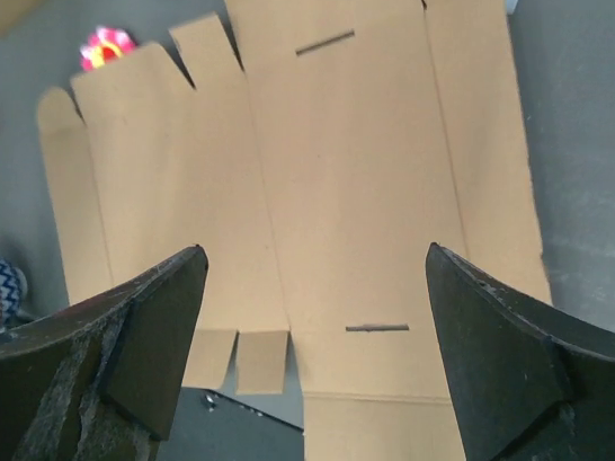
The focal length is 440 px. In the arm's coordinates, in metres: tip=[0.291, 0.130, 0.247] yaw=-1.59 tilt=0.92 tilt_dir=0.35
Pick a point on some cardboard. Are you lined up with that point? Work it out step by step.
Cardboard: at (363, 142)
Going straight down, the gripper lands at: (442, 210)
Error right in the image ≈ -0.068 m
Error up in the image ≈ 0.057 m
Image right, in the arm's axes = (cos(yaw), sin(yaw)) = (cos(-1.59), sin(-1.59)) = (-0.019, -1.000)
Image up, in the arm's axes = (-sin(yaw), cos(yaw)) = (1.000, -0.019)
Move = error right × image right + error up × image up = -0.068 × (-0.019, -1.000) + 0.057 × (1.000, -0.019) = (0.058, 0.067) m
Goal = tip + move = (0.291, 0.130) + (0.058, 0.067) = (0.349, 0.197) m
Distance to move = √(0.058² + 0.067²) = 0.089 m
Lined up (within 0.02 m)? 0.089 ≥ 0.02, so no
